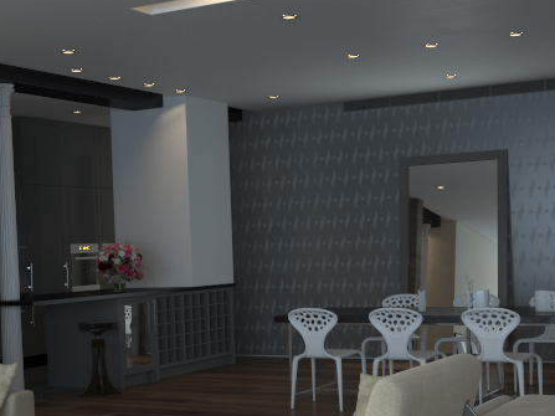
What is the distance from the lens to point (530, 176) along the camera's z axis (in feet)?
39.6

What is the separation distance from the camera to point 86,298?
33.1 ft

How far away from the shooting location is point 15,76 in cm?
979

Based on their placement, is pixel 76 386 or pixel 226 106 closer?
pixel 76 386

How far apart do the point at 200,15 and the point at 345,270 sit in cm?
565

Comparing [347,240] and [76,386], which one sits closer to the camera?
[76,386]

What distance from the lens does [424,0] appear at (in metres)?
7.86

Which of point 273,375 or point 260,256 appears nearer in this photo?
point 273,375

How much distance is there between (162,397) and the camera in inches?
388

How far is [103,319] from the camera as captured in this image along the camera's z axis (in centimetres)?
1069

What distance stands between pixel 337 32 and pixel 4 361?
413 cm

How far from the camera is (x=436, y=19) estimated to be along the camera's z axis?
336 inches

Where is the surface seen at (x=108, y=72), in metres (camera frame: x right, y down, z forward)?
(-1.56, -1.25, 10.16)

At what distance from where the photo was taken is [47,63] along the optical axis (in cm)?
954

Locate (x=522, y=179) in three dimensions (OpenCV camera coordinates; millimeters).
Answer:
(2596, -292, 12120)

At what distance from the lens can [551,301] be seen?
358 inches

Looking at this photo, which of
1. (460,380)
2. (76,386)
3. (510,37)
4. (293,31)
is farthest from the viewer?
(76,386)

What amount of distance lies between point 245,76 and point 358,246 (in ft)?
9.87

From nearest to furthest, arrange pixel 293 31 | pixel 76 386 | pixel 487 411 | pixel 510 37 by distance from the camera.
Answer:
pixel 487 411
pixel 293 31
pixel 510 37
pixel 76 386

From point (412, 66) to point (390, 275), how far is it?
9.58 ft

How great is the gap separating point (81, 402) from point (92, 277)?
4452mm

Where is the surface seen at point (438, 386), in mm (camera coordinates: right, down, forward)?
(492, 548, 3401)

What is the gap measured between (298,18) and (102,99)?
11.7 ft
